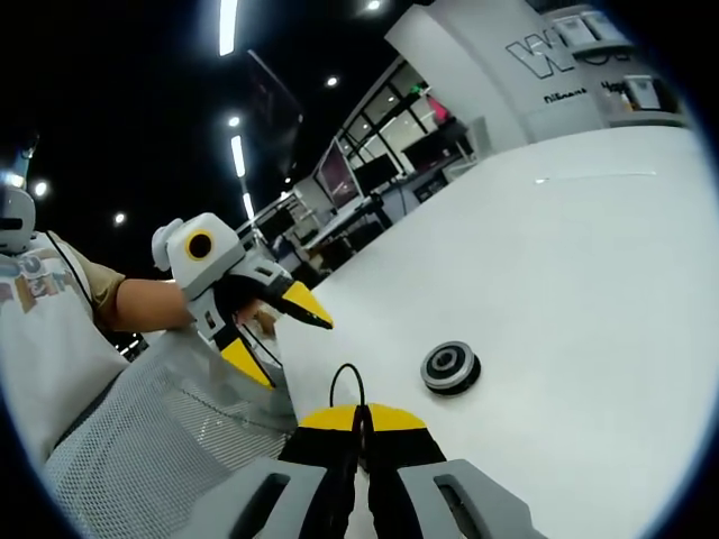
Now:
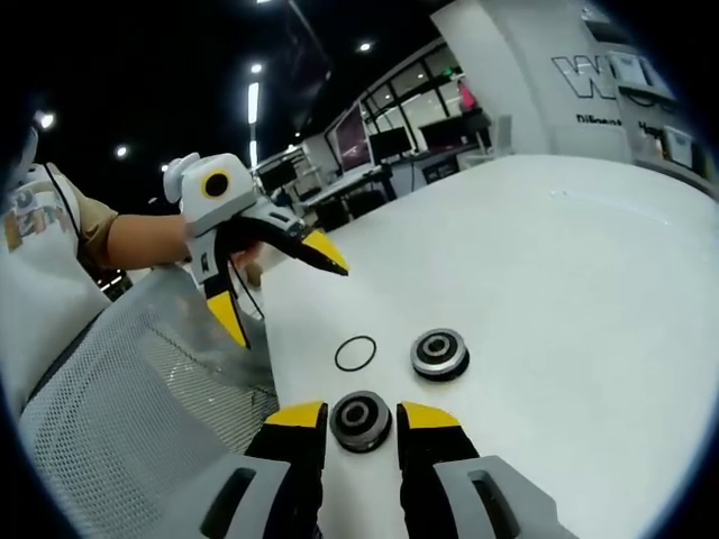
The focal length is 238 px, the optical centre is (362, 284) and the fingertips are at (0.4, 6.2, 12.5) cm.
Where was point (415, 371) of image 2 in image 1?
[427, 388]
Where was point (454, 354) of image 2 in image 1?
[463, 364]
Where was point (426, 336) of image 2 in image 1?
[434, 352]
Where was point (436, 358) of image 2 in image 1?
[446, 372]
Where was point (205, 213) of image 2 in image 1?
[195, 277]
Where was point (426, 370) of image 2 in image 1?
[438, 385]
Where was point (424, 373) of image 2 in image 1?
[436, 388]
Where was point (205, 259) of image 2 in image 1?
[209, 317]
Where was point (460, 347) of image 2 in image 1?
[468, 356]
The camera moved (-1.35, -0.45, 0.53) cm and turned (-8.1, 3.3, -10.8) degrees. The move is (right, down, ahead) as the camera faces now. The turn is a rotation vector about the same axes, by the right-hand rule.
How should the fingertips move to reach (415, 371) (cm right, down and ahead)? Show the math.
In image 1: (427, 388)
Lens distortion: too large to triangulate
Estimated depth ≈ 16.7 cm
Right of the camera ≈ 3.9 cm
Down from the camera ≈ 6.5 cm
Offset = (right, down, depth) - fingertips = (3.9, 6.5, 16.7) - (0.4, 6.2, 12.5) = (3.5, 0.3, 4.2) cm
Would closing now pinch that exact spot? no
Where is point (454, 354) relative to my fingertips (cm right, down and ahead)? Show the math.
In image 1: (463, 364)
Lens distortion: small
Corrected for the turn = (463, 364) rotated by (8.1, -3.3, 10.8) degrees = (431, 342)
Disparity in x = 431 - 454 = -23 px
Pixels from centre = 431 - 362 = 69 px
Depth = (focal length · move right - pixels from centre · move ahead) / disparity = (238 · (-1.35) - 69 · 0.53) / (-23) = (-321.3 - 36.57) / (-23) = -357.87 / (-23) = 15.6 cm
Right of the camera ≈ 6.6 cm
Down from the camera ≈ 5.0 cm
Offset = (right, down, depth) - fingertips = (6.6, 5.0, 15.6) - (0.4, 6.2, 12.5) = (6.2, -1.2, 3.1) cm
Would closing now pinch that exact spot? no
